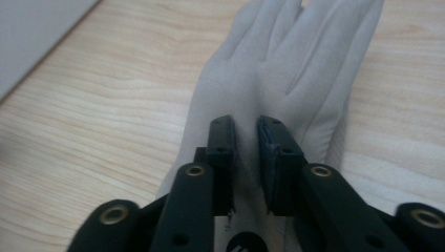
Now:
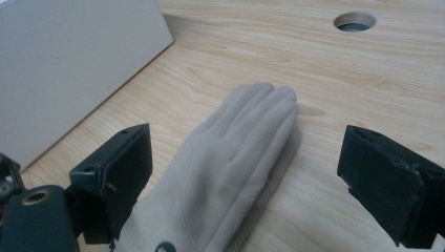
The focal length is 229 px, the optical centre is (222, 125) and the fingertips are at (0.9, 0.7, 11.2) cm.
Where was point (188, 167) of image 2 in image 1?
[226, 110]
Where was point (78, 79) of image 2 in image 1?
out of view
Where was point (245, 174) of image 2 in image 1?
[311, 110]
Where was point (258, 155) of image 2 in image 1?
[330, 79]
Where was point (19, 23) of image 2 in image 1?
out of view
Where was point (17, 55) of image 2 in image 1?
out of view
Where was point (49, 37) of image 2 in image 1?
out of view
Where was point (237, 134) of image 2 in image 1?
[291, 51]
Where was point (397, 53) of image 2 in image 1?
out of view
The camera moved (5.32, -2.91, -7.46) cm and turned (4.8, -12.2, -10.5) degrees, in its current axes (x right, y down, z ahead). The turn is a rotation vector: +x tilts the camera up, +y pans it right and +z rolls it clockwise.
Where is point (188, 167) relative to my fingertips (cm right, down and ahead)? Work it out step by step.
Match in image 1: (226, 110)
Lens distortion: small
With the camera's turn undone = (226, 110) rotated by (-4.8, 12.2, 10.5) degrees = (276, 135)
Disparity in x = 276 - 188 = 88 px
Pixels from centre = 276 - 222 = 54 px
Depth = (focal length * move right - pixels from centre * move ahead) / disparity = (229 * 5.32 - 54 * (-7.46)) / 88 = (1218.28 - (-402.84)) / 88 = 1621.12 / 88 = 18.4 cm
Right of the camera = (x - centre x) * depth / focal length = (188 - 222) * 18.4 / 229 = -2.7 cm
Down from the camera = (y - centre y) * depth / focal length = (167 - 125) * 18.4 / 229 = 3.4 cm
Offset = (right, down, depth) - fingertips = (-2.7, 3.4, 18.4) - (0.9, 0.7, 11.2) = (-3.6, 2.7, 7.2) cm
Would the fingertips close on that exact spot? no
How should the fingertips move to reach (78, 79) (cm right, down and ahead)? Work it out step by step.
Match in image 1: out of view, so can't triangulate
Depth by eye ≈ 28.2 cm
Right of the camera ≈ -17.9 cm
Down from the camera ≈ -5.8 cm
Offset = (right, down, depth) - fingertips = (-17.9, -5.8, 28.2) - (0.9, 0.7, 11.2) = (-18.8, -6.5, 17.0) cm
Would the fingertips close on that exact spot? no
